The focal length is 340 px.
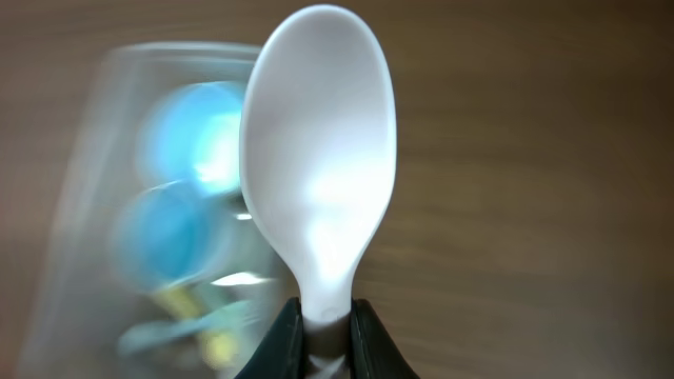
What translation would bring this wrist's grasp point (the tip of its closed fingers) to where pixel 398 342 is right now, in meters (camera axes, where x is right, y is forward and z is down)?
(0.060, 0.217, 0.107)

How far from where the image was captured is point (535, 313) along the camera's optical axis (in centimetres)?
29.5

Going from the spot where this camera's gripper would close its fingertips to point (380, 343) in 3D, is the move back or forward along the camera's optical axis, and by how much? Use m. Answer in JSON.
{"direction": "back", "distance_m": 0.029}

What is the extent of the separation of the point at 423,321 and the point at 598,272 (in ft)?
0.510

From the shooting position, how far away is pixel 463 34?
1.167ft

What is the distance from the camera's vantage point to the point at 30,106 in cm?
45.6

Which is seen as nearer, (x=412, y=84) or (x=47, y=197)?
(x=412, y=84)

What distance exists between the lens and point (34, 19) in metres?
0.486

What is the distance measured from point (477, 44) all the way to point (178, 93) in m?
0.344

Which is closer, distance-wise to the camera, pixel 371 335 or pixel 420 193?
pixel 371 335

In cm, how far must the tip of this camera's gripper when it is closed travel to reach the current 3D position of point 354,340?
2.2

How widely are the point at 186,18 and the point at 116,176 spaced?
0.712 feet

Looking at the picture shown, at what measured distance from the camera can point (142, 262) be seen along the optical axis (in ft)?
1.240

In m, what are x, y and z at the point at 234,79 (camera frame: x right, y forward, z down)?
(-0.117, 0.401, -0.128)

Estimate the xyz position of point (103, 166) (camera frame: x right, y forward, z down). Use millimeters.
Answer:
(-281, 413, -26)

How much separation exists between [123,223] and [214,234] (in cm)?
11.8

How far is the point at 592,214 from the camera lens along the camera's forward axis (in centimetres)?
30.1

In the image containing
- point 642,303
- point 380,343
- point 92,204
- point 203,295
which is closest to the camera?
point 380,343

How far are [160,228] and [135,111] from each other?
155 millimetres

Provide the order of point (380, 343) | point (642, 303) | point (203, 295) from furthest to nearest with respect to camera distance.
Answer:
point (203, 295)
point (642, 303)
point (380, 343)

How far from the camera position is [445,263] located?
0.317m

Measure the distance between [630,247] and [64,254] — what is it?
58.5 centimetres

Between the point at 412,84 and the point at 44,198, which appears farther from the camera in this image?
the point at 44,198

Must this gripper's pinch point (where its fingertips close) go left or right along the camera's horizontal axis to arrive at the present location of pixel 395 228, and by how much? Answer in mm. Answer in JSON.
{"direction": "right", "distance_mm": 60}

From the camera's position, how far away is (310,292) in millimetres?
81

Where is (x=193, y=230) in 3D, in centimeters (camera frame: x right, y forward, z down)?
(-15.3, 37.2, 4.6)

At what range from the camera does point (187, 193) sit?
37.8 cm
